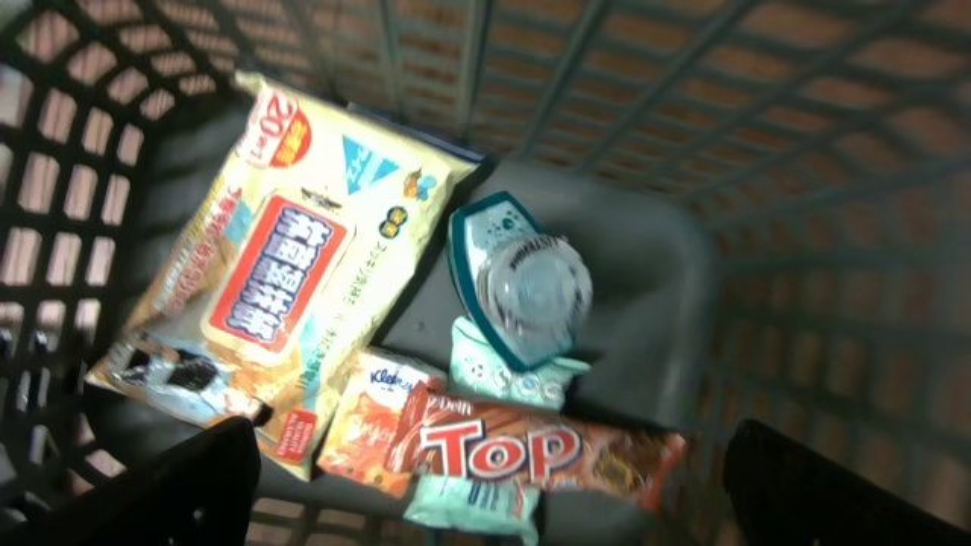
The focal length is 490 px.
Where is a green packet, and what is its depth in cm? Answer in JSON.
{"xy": [474, 507], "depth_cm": 28.2}
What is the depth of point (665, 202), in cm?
31.8
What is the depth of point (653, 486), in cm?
30.7
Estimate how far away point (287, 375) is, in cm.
27.3
